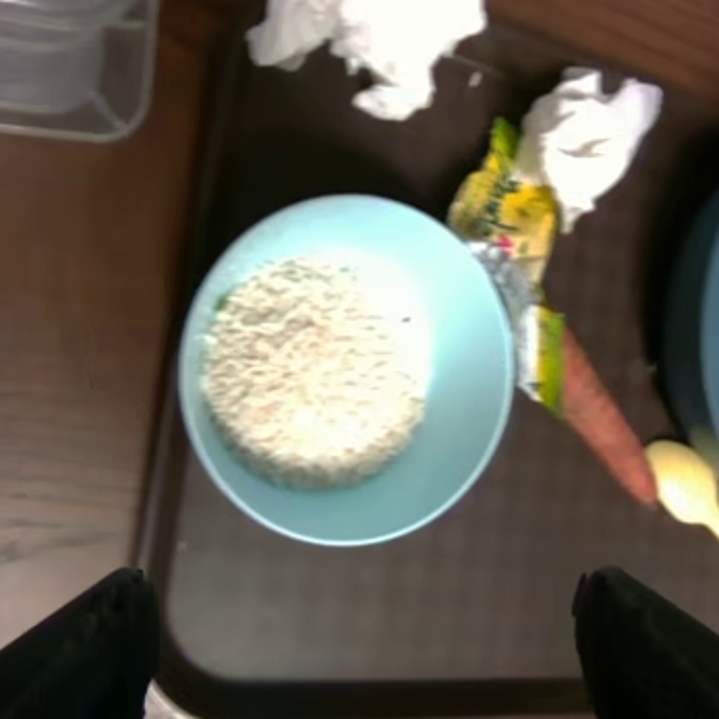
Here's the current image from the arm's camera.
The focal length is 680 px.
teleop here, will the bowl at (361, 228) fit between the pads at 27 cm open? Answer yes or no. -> Yes
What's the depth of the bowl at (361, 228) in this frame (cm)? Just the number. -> 24.2
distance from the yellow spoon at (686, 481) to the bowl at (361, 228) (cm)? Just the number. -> 20.8
